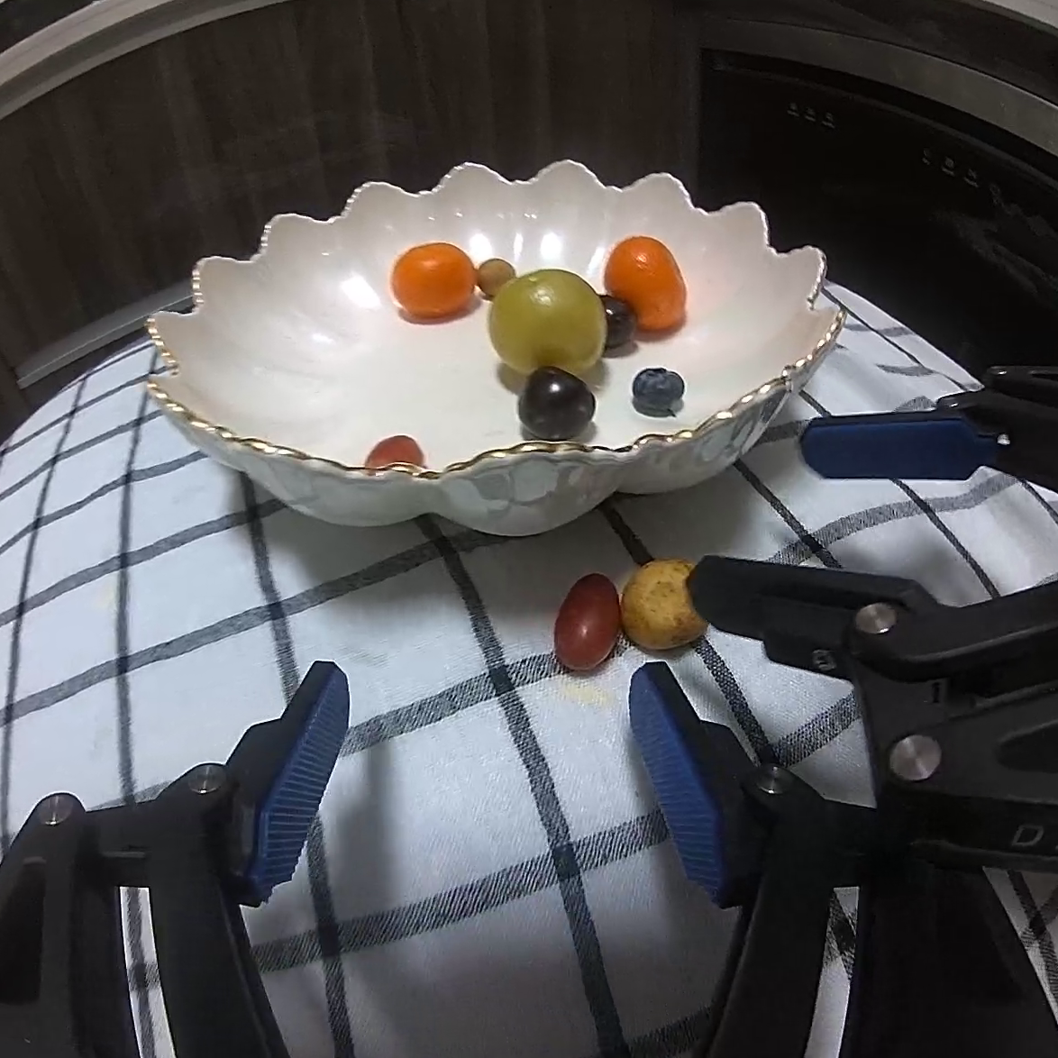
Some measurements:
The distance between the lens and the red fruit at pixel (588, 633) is 0.145m.
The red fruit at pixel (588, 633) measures 0.019m across.
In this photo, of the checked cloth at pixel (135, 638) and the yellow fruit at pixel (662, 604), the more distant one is the checked cloth.
